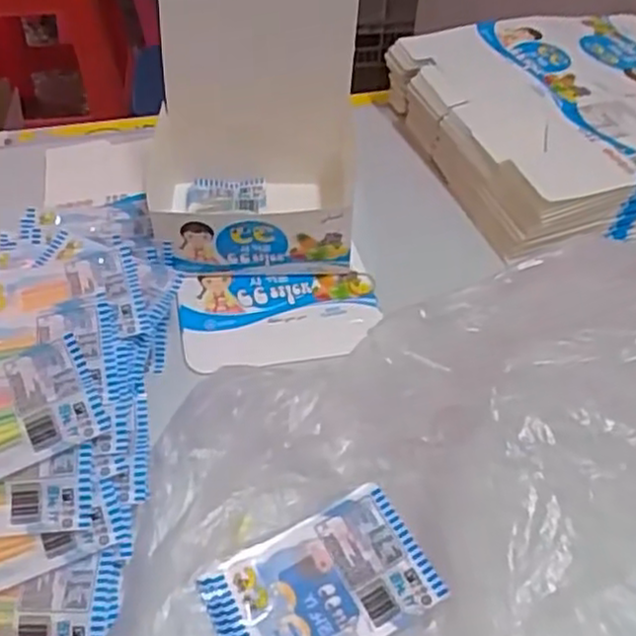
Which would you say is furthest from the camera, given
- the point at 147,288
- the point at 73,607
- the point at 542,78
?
the point at 542,78

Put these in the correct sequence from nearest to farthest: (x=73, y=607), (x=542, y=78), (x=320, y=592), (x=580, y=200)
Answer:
(x=73, y=607) → (x=320, y=592) → (x=580, y=200) → (x=542, y=78)

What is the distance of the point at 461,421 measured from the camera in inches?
15.90

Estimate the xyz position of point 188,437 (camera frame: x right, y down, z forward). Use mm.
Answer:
(-76, 69, 422)

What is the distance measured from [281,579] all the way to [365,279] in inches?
8.92

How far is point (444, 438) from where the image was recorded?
1.350 ft

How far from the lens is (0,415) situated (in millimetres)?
373

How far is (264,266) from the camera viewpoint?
528 millimetres

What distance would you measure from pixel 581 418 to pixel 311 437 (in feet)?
0.470

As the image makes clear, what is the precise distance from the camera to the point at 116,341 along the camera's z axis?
0.423 meters

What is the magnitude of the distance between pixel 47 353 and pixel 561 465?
274 millimetres

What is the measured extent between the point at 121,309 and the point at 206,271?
10.4cm

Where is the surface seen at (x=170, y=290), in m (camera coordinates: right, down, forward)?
(-0.099, -0.018, 0.476)

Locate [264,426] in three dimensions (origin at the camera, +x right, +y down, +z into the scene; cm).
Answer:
(-3.1, 6.0, 41.2)

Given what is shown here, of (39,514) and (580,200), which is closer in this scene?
(39,514)

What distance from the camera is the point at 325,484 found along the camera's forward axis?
429 mm

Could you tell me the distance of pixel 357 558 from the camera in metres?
0.401

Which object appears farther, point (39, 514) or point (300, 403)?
point (300, 403)

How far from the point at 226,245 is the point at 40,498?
214mm

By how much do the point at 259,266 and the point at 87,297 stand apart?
0.137 m

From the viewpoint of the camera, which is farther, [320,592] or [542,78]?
[542,78]

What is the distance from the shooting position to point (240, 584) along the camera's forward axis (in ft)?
1.282

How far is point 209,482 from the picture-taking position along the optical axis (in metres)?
0.408
